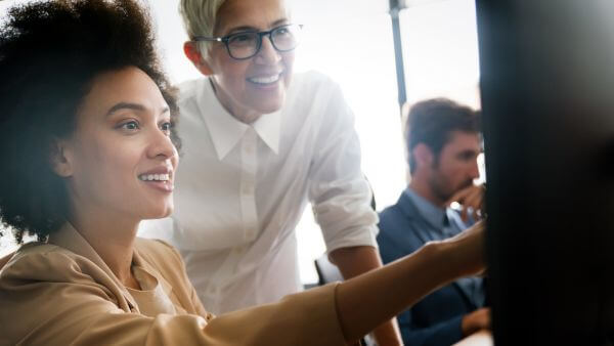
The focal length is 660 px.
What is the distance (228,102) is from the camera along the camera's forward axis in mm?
1557

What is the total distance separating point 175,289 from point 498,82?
0.95 metres

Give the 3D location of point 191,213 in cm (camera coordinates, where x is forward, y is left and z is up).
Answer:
(157, 27, -10)

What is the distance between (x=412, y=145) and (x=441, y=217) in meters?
0.22

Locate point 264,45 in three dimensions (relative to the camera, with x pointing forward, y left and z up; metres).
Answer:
(1.39, 0.09, 0.27)

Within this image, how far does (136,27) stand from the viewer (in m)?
1.18

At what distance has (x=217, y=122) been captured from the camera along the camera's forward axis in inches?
60.6

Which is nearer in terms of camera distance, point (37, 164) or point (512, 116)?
point (512, 116)

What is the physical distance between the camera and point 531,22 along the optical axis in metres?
0.40

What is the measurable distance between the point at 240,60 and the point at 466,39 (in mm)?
2498

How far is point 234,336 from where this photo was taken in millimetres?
777

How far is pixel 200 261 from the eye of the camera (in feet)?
5.33

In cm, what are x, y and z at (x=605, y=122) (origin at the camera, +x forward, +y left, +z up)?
(52, -23, 4)

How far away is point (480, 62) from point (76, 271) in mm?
707

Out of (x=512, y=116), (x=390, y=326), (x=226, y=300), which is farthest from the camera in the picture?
(x=226, y=300)

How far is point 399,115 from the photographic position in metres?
3.75

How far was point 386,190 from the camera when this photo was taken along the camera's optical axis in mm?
3838

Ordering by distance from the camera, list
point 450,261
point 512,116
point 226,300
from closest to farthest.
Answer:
point 512,116
point 450,261
point 226,300

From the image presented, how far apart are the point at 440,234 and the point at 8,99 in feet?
3.95

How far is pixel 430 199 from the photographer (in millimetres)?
1862

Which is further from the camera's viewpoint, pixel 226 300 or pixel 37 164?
pixel 226 300

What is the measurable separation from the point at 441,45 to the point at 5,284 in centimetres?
315

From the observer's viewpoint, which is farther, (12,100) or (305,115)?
(305,115)
